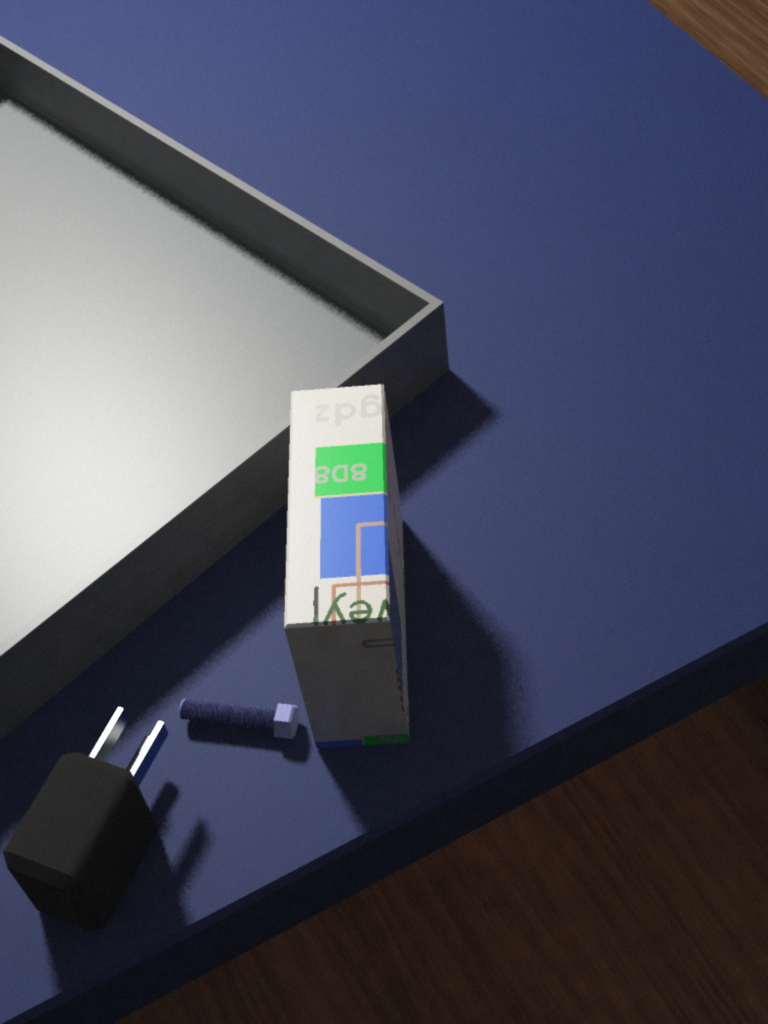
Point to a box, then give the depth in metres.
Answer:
(346, 568), 0.368 metres

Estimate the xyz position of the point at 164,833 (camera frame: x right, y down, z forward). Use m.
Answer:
(-0.060, 0.089, 0.396)

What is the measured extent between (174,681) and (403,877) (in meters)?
0.700

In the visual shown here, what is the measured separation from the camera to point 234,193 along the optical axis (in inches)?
20.53

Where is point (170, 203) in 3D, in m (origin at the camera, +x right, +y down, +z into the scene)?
(-0.083, -0.120, 0.559)

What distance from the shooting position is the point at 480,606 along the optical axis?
0.433 meters

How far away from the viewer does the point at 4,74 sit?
60.5cm

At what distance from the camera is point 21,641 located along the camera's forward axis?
40.3cm

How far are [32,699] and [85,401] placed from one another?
0.120 m

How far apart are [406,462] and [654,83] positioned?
0.218m

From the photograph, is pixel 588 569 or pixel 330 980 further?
pixel 330 980

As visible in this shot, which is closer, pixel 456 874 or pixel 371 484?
pixel 371 484

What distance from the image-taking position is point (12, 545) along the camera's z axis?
0.460 meters

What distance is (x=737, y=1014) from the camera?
3.278 feet

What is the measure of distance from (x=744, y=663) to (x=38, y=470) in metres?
0.236

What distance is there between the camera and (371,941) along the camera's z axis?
3.466 ft

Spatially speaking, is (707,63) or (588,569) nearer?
(588,569)

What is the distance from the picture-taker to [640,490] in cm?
45.4

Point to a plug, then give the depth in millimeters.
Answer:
(86, 831), 362 millimeters
